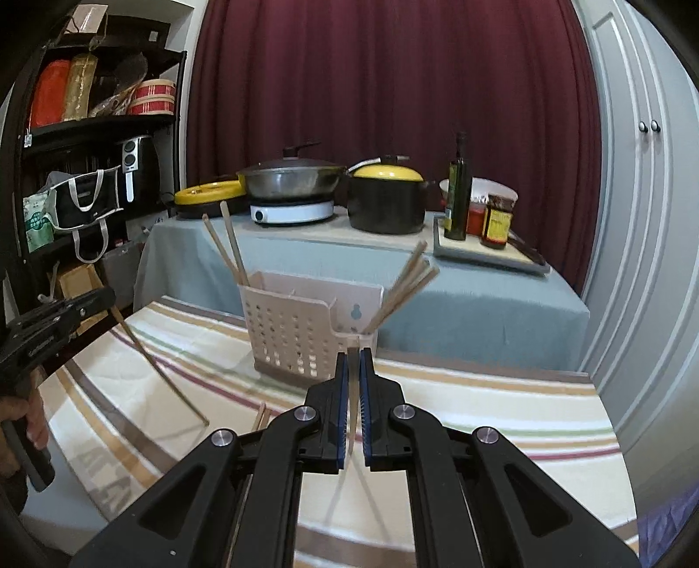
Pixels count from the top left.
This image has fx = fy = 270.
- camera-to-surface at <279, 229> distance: 27.9 in
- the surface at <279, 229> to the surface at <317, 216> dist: 4.3 in
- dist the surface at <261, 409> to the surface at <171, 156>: 45.7 in
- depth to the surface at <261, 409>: 12.7 in
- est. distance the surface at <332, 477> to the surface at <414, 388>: 7.2 in
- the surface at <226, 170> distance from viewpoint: 41.9 in
